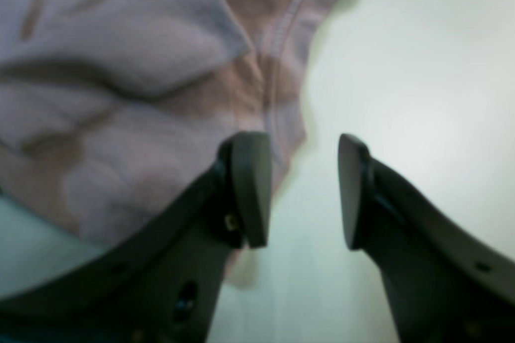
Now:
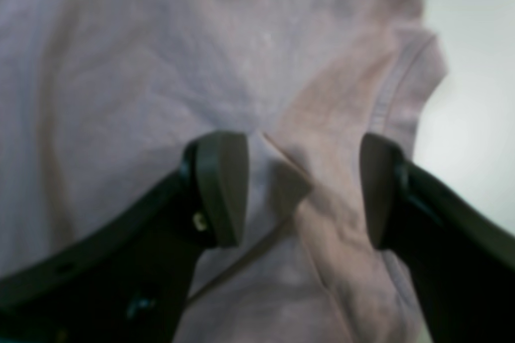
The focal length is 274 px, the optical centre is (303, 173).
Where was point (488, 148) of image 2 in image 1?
[422, 90]
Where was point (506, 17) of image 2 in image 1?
out of view
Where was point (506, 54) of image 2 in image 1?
[437, 16]
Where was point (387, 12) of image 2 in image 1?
out of view
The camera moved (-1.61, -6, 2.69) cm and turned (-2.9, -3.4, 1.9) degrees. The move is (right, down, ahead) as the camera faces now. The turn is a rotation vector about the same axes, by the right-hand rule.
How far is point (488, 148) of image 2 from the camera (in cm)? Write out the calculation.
Match in image 1: (422, 90)
Lens distortion: small
With the camera's turn undone = (422, 90) rotated by (2.9, 3.4, -1.9) degrees = (441, 68)
Disparity in y = 68 - 148 = -80 px
Pixels from centre = 68 - 173 = -105 px
Depth = (focal length * move down - pixels from centre * move ahead) / disparity = (274 * (-6) - (-105) * 2.69) / (-80) = (-1644 - (-282.45)) / (-80) = -1361.55 / (-80) = 17.0 cm
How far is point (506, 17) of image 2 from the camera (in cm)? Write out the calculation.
Match in image 1: out of view, so can't triangulate
Depth ~ 16.9 cm
